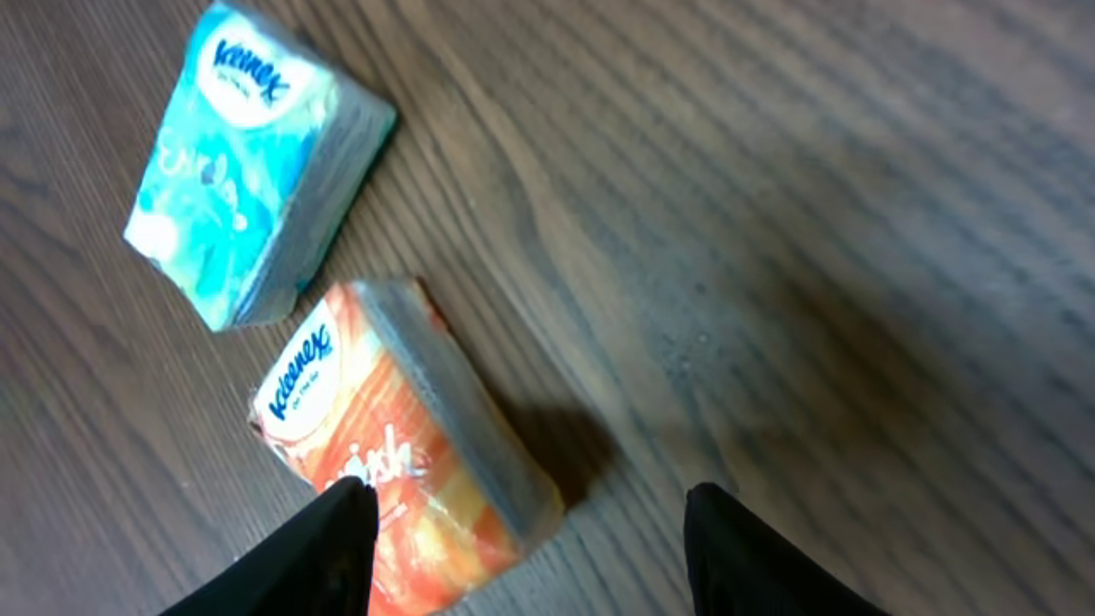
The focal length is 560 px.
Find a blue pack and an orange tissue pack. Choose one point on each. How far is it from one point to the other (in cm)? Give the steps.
Blue pack: pixel (248, 163), depth: about 13.7 cm
Orange tissue pack: pixel (402, 471), depth: about 11.9 cm
Difference across the image: about 8.3 cm
Depth difference = 13.7 - 11.9 = 1.8 cm
Distance = sqrt(difference across the image^2 + depth difference^2) = sqrt(8.3^2 + 1.8^2) = 8.5 cm
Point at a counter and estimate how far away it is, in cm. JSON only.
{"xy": [856, 206], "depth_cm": 11.3}
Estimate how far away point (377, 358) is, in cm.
12.2
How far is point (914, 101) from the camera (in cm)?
10.9
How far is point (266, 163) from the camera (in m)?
0.14
